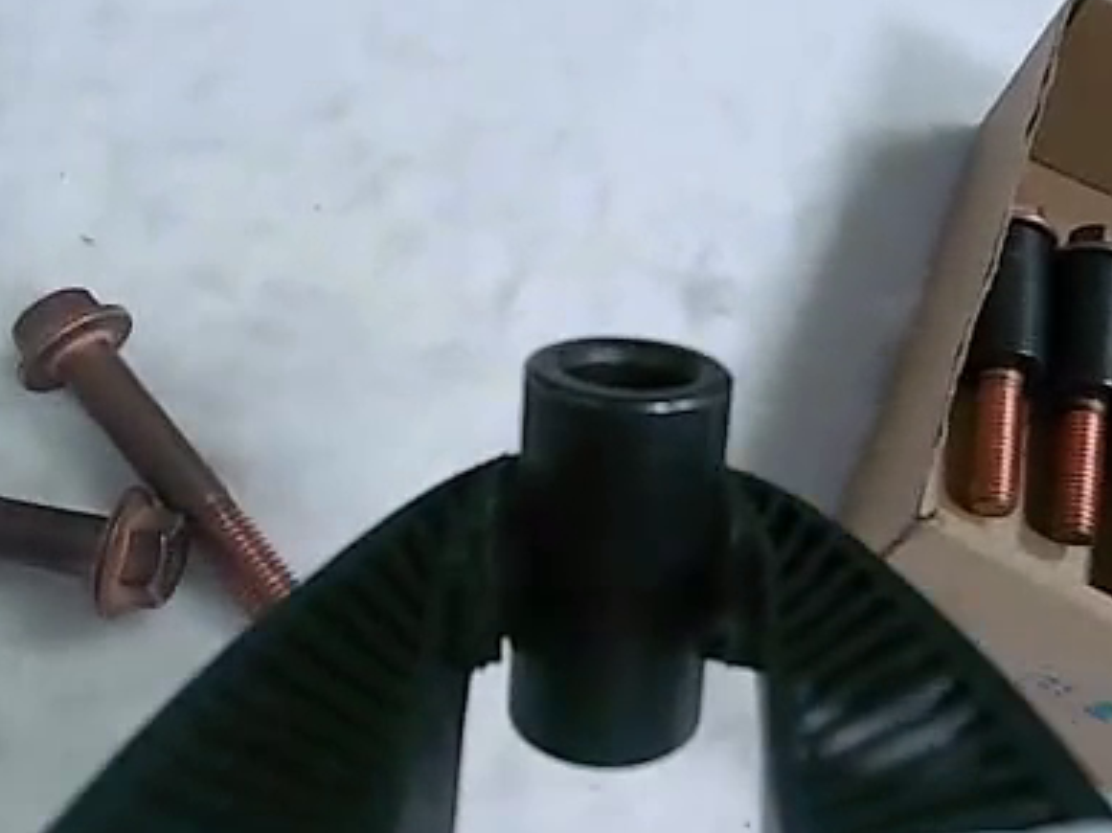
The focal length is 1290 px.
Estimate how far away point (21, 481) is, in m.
0.217
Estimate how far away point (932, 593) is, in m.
0.208
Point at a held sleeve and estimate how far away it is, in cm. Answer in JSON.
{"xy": [619, 541], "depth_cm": 11.9}
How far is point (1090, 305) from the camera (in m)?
0.271
